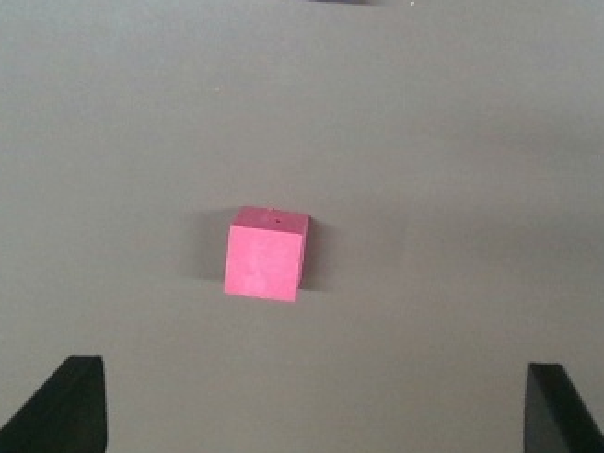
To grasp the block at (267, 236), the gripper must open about 6.0 cm.
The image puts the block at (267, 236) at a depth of 58.3 cm.
